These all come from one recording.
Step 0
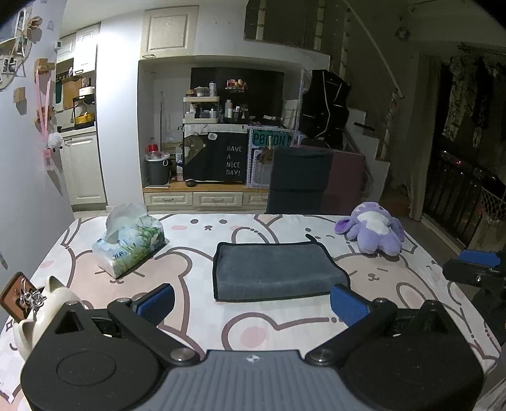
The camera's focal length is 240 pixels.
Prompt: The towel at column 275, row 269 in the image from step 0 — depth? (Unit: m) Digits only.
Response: 0.54

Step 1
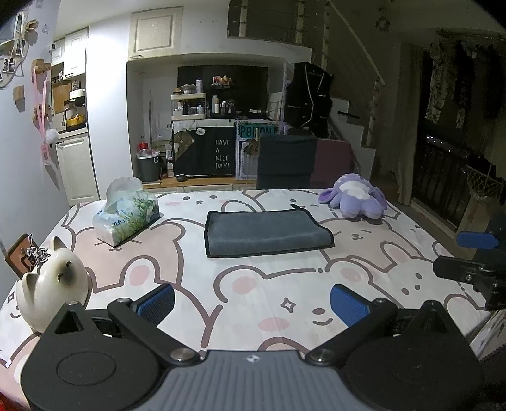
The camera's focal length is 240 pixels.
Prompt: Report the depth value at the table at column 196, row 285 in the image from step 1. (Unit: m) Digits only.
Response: 0.43

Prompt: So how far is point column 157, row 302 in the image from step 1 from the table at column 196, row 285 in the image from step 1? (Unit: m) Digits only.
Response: 0.33

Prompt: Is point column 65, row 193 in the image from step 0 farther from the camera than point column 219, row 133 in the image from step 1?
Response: no

